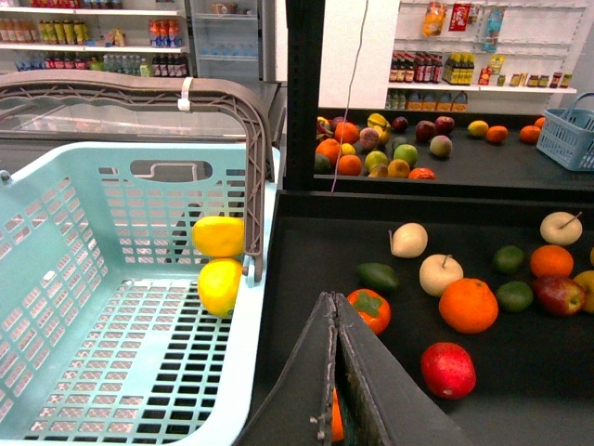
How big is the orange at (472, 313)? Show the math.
Real size ≈ 9.3 cm
Endpoints: (453, 283), (484, 330)
Size in pixels = √((484 − 453)² + (330 − 283)²) = 56 px
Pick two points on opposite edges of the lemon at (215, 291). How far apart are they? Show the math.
Real size ≈ 6.7 cm
Endpoints: (211, 313), (223, 259)
Size in pixels = √((223 − 211)² + (313 − 259)²) = 55 px
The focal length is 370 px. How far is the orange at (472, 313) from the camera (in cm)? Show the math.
Distance = focal length × real size ÷ size in pixels = 370 × 9.3 ÷ 56 = 61.4 cm
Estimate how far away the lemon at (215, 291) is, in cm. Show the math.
Distance = focal length × real size ÷ size in pixels = 370 × 6.7 ÷ 55 = 45.1 cm
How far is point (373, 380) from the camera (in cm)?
6.8
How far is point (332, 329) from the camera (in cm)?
8.2
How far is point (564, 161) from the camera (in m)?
1.359
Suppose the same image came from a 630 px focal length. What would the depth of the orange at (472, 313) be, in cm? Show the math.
Distance = focal length × real size ÷ size in pixels = 630 × 9.3 ÷ 56 = 104.6 cm
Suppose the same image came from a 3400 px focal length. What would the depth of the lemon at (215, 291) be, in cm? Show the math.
Distance = focal length × real size ÷ size in pixels = 3400 × 6.7 ÷ 55 = 414.2 cm
